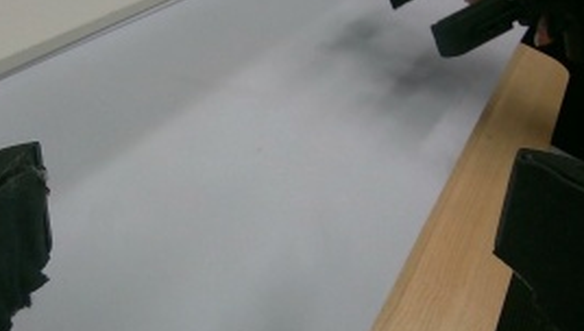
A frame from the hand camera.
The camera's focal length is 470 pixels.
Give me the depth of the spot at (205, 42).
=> 31.4 centimetres
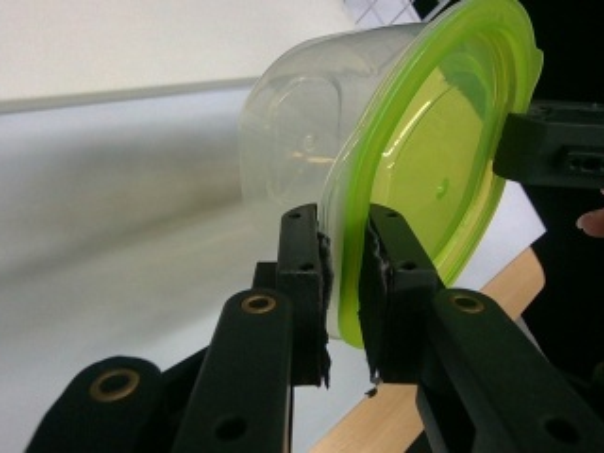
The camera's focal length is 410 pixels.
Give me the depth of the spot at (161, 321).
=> 20.0 centimetres
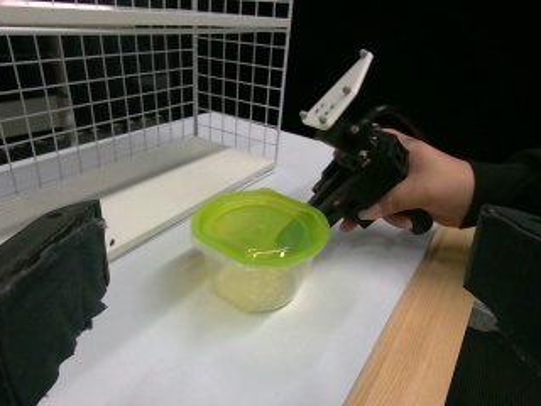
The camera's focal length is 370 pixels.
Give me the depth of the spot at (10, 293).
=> 5.5 centimetres
